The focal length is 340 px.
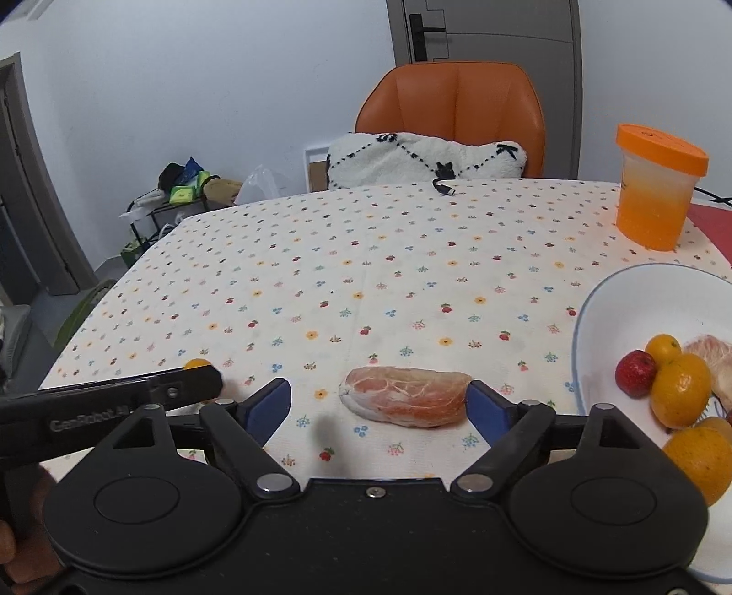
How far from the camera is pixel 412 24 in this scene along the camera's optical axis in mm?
1117

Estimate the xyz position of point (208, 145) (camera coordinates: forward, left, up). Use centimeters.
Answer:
(154.4, 90.0, 84.0)

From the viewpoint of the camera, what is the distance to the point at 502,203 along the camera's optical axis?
0.349m

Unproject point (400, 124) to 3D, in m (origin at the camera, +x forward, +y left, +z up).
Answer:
(0.789, -0.063, 0.452)

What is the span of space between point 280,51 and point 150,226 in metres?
1.258

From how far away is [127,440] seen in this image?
0.064 m

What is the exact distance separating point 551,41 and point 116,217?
110.46 inches

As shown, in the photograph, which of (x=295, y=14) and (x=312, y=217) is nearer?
(x=312, y=217)

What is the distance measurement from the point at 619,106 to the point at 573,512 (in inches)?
59.84

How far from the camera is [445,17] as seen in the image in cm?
107.9

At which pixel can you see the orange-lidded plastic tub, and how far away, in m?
[654, 197], 0.224 m

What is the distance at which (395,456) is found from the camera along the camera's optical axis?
15.5cm

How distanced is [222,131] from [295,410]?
1.784m

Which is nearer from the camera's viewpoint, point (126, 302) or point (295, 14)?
point (126, 302)

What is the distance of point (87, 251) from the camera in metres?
1.946

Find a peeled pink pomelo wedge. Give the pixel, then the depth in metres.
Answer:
(405,396), 0.155 metres

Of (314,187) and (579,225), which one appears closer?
(579,225)

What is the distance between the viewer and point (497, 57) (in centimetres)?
117.3

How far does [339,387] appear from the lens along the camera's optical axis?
0.192 m
